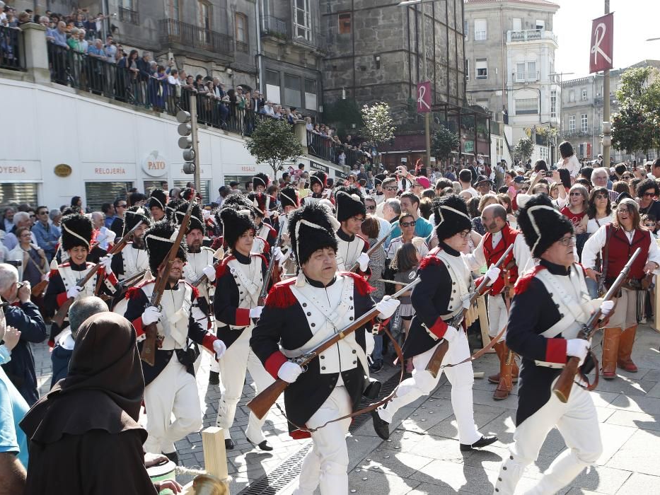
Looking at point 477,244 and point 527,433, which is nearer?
point 527,433

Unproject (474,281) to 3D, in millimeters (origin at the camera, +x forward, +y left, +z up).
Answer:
(6008, -1348, -314)

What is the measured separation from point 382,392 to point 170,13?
21331 millimetres

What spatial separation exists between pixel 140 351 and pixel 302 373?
1.50 m

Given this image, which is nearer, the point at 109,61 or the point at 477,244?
the point at 477,244

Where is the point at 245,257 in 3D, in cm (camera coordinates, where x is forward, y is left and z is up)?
(613, 81, -10)

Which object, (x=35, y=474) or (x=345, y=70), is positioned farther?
(x=345, y=70)

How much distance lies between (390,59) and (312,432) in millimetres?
33645

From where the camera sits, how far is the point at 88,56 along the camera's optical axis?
52.2 ft

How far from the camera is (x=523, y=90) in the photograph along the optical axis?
6744 centimetres

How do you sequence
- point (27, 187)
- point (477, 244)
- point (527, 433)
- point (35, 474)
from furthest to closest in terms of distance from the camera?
point (27, 187) > point (477, 244) > point (527, 433) > point (35, 474)

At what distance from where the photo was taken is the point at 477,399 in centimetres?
650

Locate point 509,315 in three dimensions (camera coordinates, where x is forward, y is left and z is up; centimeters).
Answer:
(402, -112, -43)

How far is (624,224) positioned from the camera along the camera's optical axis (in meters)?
6.83

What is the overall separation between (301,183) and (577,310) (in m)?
11.8

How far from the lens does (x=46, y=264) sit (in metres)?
10.4

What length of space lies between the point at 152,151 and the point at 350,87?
66.5 feet

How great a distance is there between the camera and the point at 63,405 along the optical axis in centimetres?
235

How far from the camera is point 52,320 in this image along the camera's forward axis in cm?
612

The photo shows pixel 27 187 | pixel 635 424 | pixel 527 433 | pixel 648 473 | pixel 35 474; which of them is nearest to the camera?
pixel 35 474

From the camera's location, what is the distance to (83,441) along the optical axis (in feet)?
7.41

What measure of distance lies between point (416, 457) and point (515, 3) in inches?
2662

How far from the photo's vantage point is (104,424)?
2.26m
